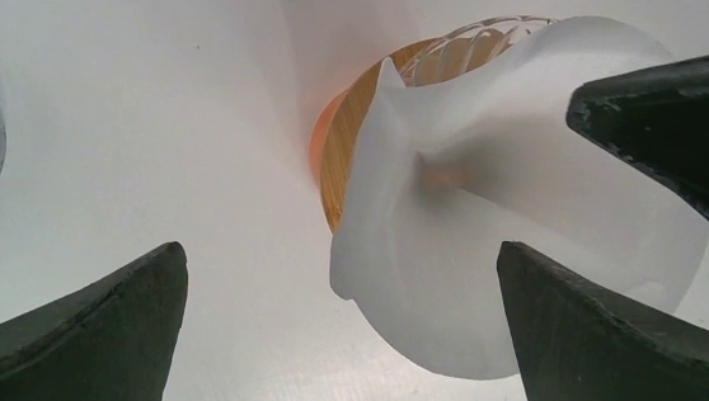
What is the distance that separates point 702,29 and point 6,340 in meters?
0.417

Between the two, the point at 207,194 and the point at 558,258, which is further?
the point at 207,194

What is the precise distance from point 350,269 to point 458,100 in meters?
0.047

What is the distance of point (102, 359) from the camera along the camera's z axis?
0.097 m

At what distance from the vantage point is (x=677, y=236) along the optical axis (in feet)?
0.478

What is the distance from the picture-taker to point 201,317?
1.117 ft

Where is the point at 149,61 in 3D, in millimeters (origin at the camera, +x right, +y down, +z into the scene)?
(-120, -81, 313)

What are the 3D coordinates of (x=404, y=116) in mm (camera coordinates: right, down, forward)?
(12, -20, 129)

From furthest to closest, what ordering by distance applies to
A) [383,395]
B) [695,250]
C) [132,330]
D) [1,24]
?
[383,395], [1,24], [695,250], [132,330]

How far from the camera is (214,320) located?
342 millimetres

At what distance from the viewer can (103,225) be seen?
12.74 inches

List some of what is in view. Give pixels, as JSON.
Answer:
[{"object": "ribbed glass cone", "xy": [460, 39]}, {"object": "white coffee filter", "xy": [519, 201]}]

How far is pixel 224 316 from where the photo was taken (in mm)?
342

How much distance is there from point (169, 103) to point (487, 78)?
240 millimetres

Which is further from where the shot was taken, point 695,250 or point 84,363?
point 695,250

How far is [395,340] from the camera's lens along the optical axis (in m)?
0.137

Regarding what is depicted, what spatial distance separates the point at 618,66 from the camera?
139mm
